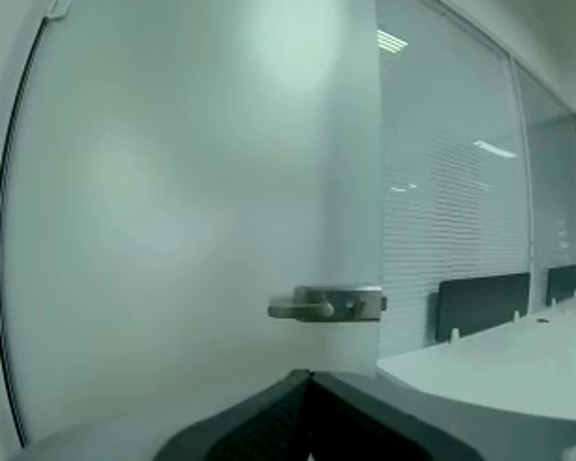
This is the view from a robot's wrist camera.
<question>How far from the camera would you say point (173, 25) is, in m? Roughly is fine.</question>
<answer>Its depth is about 0.56 metres.</answer>
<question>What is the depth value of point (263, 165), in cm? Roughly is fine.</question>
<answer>Close to 62 centimetres.</answer>
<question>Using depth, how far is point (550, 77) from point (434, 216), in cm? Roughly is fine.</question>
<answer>Estimated: 192 centimetres.</answer>
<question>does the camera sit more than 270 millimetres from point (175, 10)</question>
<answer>Yes</answer>
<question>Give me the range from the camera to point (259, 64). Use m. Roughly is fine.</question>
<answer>0.63 metres.</answer>
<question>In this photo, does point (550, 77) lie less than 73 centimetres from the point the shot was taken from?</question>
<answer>No</answer>
